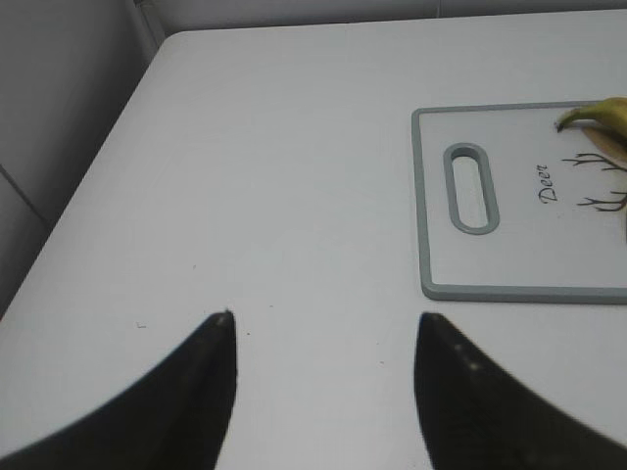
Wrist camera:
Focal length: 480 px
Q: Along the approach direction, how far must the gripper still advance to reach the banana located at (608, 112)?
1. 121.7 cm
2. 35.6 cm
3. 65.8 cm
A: 2.
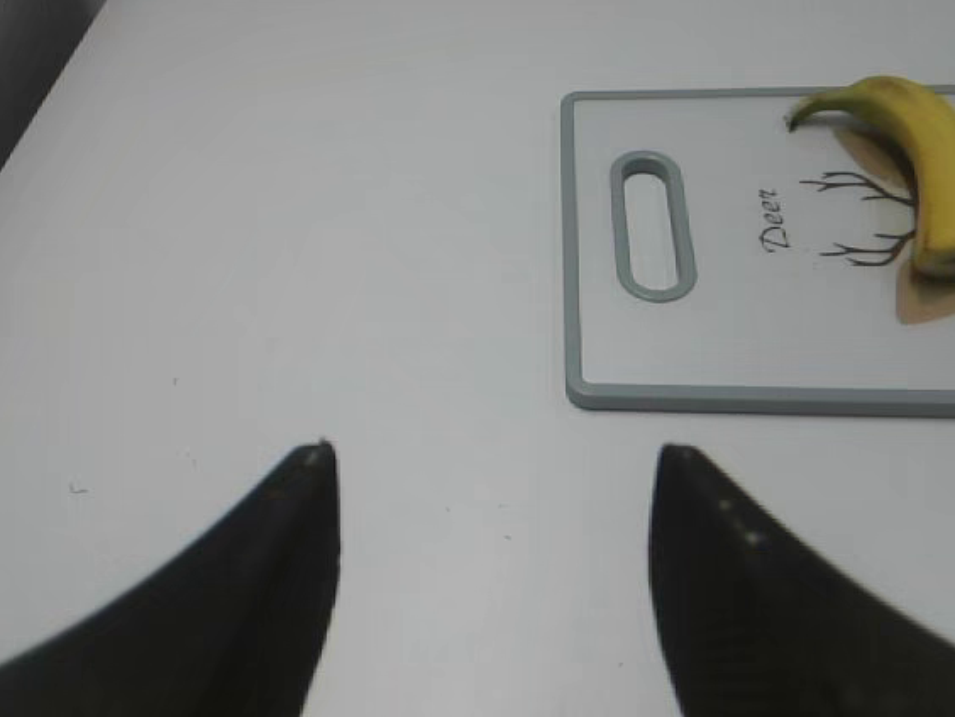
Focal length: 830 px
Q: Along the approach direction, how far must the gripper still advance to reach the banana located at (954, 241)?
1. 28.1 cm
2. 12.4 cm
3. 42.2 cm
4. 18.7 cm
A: 1.
